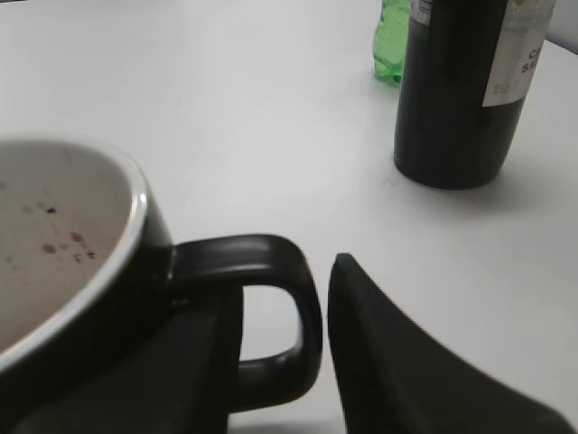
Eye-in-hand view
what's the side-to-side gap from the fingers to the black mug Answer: Close to 2.8 inches to the left.
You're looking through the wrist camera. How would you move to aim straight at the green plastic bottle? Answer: About 3.2 inches to the right and 1.8 inches up.
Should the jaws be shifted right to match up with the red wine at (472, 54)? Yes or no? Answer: yes
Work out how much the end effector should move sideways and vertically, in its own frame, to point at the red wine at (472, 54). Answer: The alignment correction needed for the red wine at (472, 54) in the end effector's frame is 3.2 inches to the right and 2.0 inches up.
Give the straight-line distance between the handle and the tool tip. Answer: approx 1.3 inches
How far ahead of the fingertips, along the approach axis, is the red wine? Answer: Estimated 3.8 inches.
